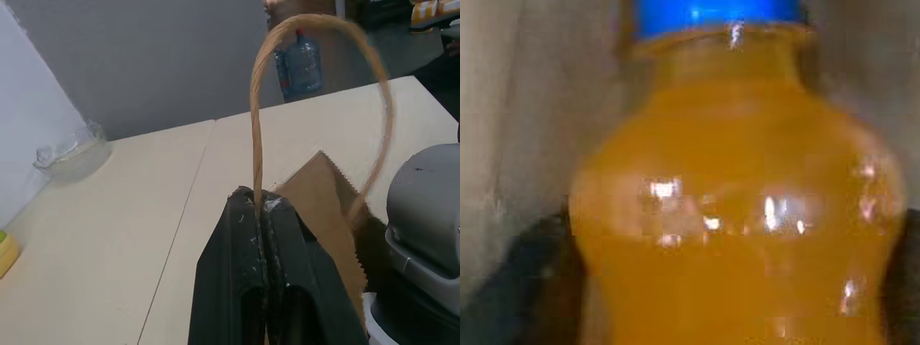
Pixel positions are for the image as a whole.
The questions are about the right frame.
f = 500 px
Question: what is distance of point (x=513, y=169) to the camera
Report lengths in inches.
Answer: That's 3.5 inches.

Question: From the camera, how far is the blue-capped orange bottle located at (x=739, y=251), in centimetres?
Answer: Around 7.6 centimetres.

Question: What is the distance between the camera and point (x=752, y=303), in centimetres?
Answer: It's about 7.8 centimetres away.

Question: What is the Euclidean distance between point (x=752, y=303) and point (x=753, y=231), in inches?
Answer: roughly 0.5 inches

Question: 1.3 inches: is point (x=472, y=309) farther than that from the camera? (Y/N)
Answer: Y

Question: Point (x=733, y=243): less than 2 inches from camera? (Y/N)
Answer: N

